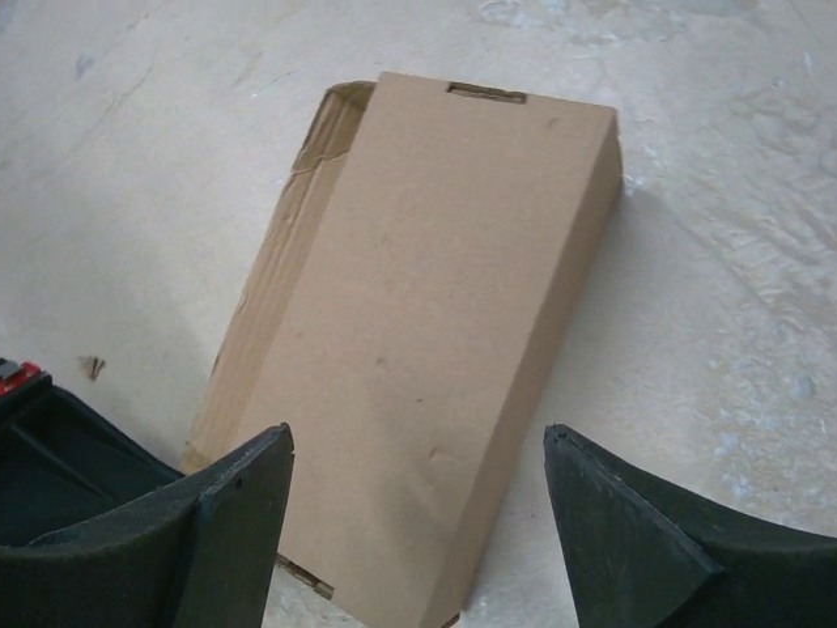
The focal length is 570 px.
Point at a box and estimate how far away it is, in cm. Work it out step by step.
Position in the image: (390, 349)
Edge pixels: (304, 577), (488, 87)
Apparent size = sqrt((488 - 304)^2 + (577 - 87)^2) = 523 px
True size ≈ 17.7 cm
Distance from the camera = focal length * true size / apparent size = 570 * 17.7 / 523 = 19.3 cm
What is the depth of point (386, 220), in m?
0.202
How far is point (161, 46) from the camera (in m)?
0.340
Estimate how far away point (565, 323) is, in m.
0.220
